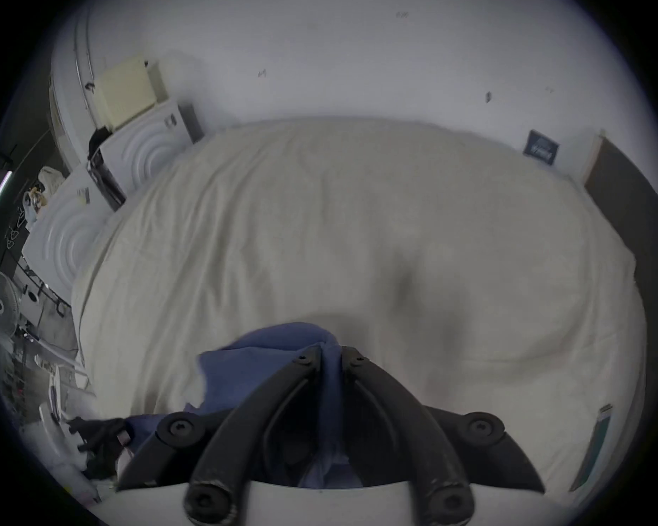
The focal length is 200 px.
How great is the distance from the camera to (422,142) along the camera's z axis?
1.407ft

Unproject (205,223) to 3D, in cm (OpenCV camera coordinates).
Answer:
(-23.7, -7.5, 33.4)

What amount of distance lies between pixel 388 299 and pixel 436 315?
0.190 feet

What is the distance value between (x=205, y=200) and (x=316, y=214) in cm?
28.1

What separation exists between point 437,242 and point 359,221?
4.46 inches

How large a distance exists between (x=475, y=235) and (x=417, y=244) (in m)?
0.100

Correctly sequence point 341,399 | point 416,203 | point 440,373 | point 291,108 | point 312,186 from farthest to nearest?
1. point 291,108
2. point 312,186
3. point 416,203
4. point 440,373
5. point 341,399

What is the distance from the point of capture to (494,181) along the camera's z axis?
31.4 cm

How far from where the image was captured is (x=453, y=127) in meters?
0.577

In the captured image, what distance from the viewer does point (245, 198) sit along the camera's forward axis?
0.357 metres

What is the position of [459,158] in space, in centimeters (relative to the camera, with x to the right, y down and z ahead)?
(31.3, -25.0, 37.3)

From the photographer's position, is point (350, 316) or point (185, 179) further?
point (185, 179)

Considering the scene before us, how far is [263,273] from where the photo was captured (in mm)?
252

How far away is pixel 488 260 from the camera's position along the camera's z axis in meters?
0.217

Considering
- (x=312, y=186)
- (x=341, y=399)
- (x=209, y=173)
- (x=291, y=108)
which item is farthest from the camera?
(x=291, y=108)

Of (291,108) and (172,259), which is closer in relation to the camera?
(172,259)

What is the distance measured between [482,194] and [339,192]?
0.892 ft

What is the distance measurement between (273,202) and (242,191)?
0.098 metres

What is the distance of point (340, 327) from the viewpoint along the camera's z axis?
0.663 feet

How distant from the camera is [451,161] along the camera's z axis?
0.365 meters

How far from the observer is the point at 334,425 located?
7.7 centimetres

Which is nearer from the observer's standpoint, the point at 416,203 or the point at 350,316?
the point at 350,316

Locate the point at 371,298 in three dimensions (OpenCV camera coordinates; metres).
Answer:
(0.046, 0.039, 0.215)
